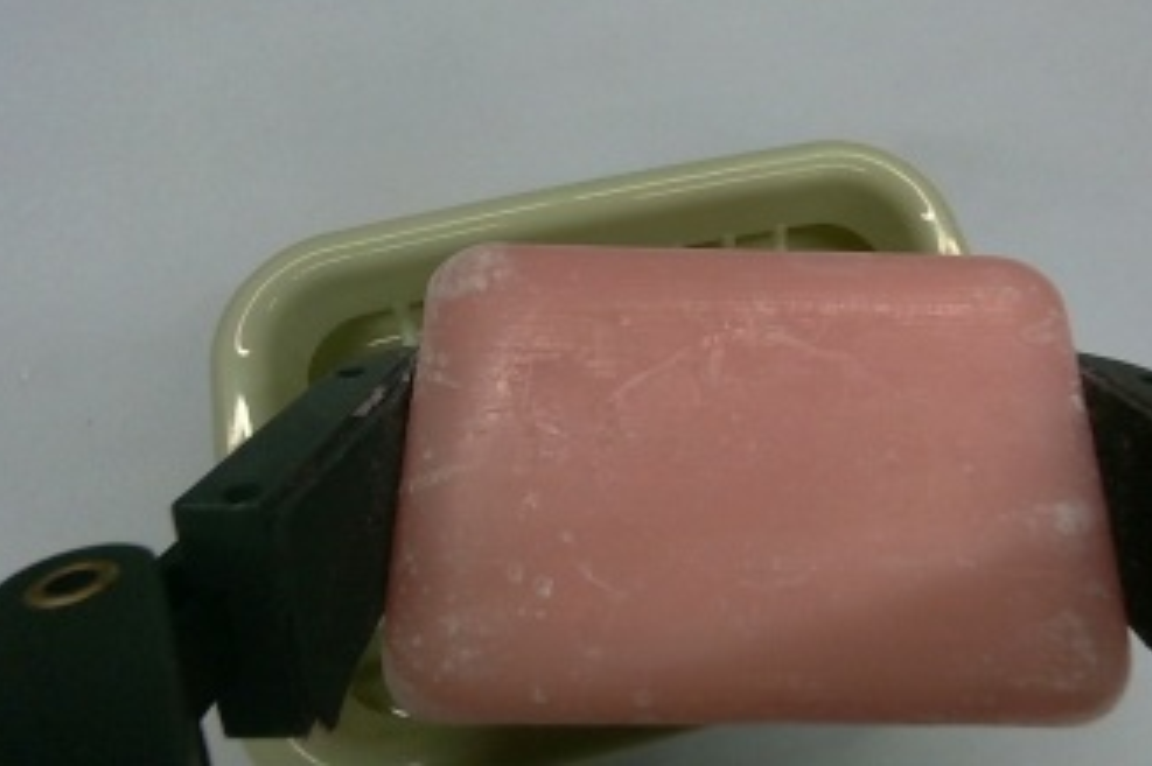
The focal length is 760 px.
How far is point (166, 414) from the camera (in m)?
0.142
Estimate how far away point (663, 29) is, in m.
0.184
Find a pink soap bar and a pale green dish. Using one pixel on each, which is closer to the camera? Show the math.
Pink soap bar: pixel (751, 505), depth ≈ 7.4 cm
Pale green dish: pixel (824, 197), depth ≈ 13.7 cm
Depths: 7.4 < 13.7
Closer to the camera: pink soap bar
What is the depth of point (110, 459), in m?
0.139
